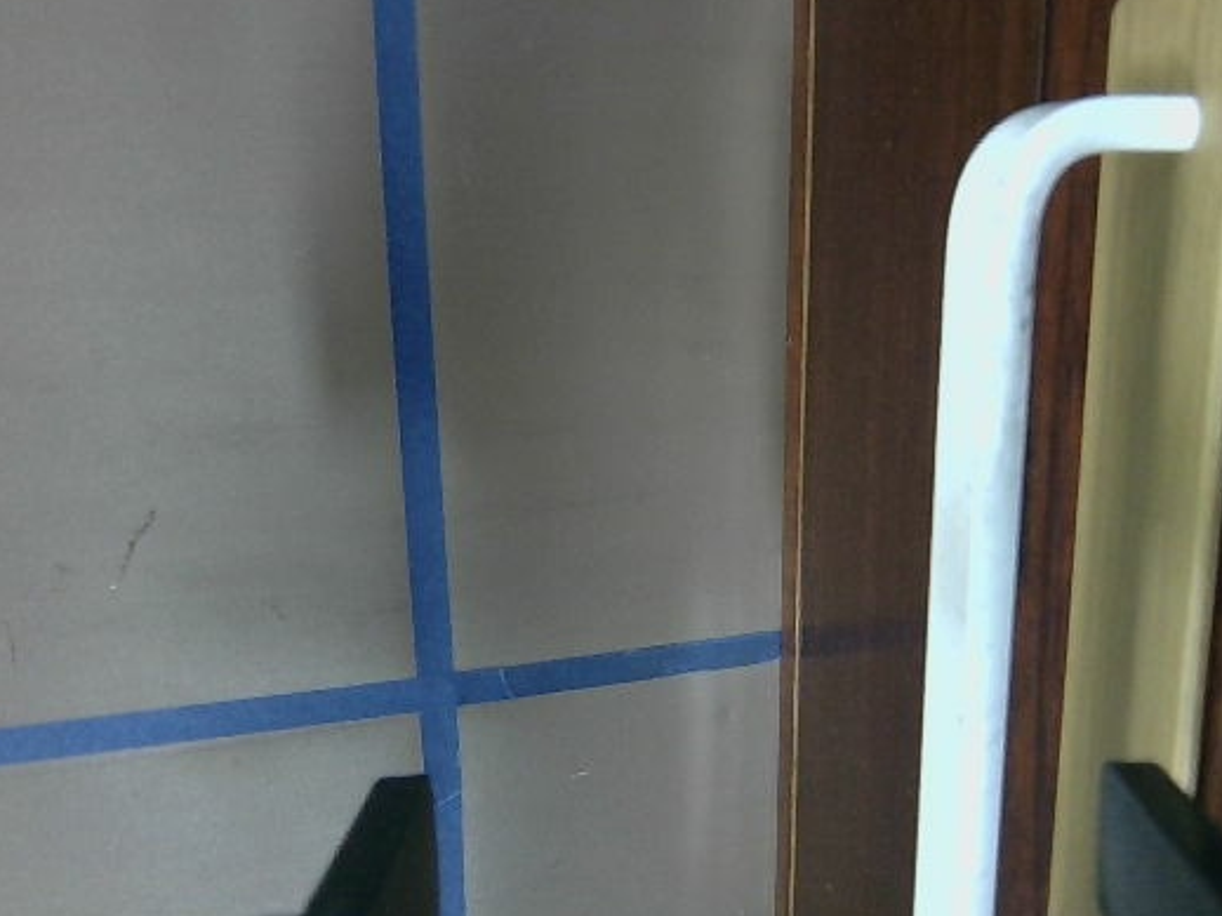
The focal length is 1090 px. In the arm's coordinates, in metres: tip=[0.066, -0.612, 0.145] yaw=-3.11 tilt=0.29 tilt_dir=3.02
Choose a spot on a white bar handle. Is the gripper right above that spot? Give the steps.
White bar handle: pixel (978, 538)
Spot straight below the gripper: (569, 534)
Gap right in the image ~ 0.032 m
Gap up in the image ~ 0.037 m
Image right, in the arm's axes = (cos(yaw), sin(yaw)) = (cos(-3.11), sin(-3.11)) = (-1.000, -0.032)
Image up, in the arm's axes = (-sin(yaw), cos(yaw)) = (0.032, -1.000)
Move = gap right * image right + gap up * image up = 0.032 * (-1.000, -0.032) + 0.037 * (0.032, -1.000) = (-0.031, -0.038) m
New position = tip + move = (0.066, -0.612) + (-0.031, -0.038) = (0.035, -0.650) m
Distance to move = sqrt((-0.031)**2 + (-0.038)**2) = 0.049 m
Lined up (within 0.02 m)? 0.049 >= 0.02, so no
